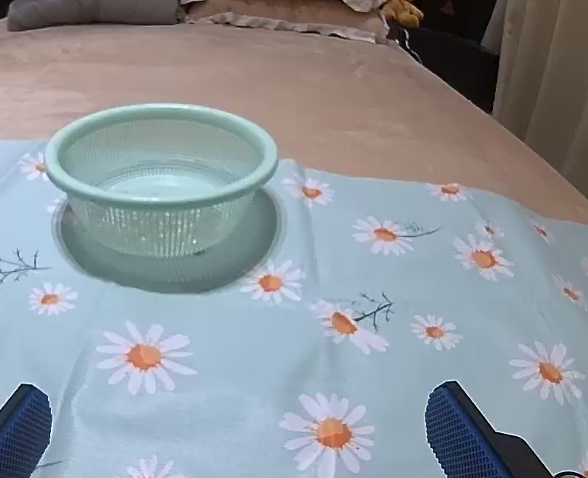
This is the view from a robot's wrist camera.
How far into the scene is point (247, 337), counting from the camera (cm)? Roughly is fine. It's 33 cm away.
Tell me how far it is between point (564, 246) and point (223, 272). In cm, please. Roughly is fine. It comes to 43 cm.
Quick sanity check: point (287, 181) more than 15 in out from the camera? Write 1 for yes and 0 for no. 1
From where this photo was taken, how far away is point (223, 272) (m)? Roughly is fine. I'd estimate 0.39 m.
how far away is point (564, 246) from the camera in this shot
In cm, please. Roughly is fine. Around 53 cm.
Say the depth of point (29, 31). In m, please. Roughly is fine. Maybe 1.22 m.
